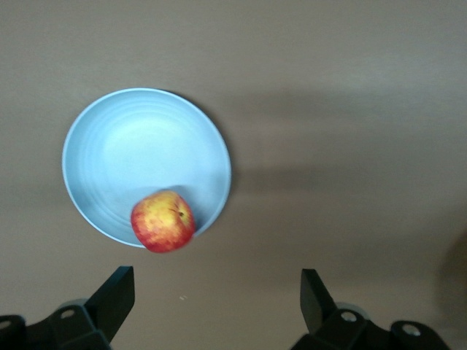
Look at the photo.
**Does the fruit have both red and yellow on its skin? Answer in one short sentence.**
Yes, its skin is a mix of red and yellow.

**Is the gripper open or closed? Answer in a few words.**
The gripper is open.

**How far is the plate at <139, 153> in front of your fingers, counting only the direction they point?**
About 19.6 cm along the axis.

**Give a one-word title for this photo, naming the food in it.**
Apple

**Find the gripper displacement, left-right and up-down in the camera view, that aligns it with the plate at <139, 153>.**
Jog 11.0 cm to the left and 7.6 cm up.

